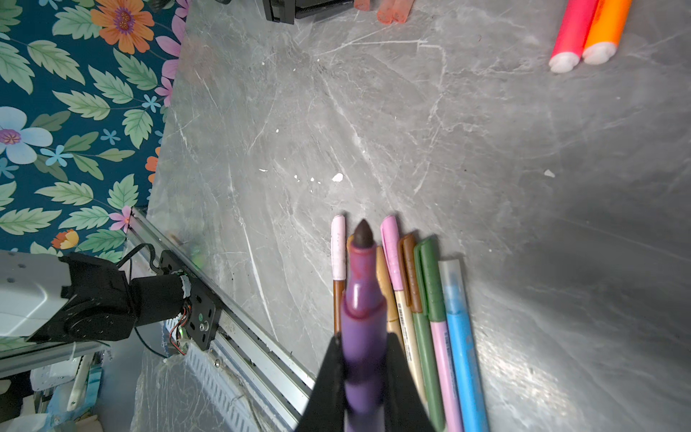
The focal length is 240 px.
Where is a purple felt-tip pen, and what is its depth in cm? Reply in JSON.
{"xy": [363, 308], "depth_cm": 6.8}
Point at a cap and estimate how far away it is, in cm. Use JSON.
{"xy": [450, 267], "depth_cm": 18.2}
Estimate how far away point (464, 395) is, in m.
0.168
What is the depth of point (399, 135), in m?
0.221
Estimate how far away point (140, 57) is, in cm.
51.1
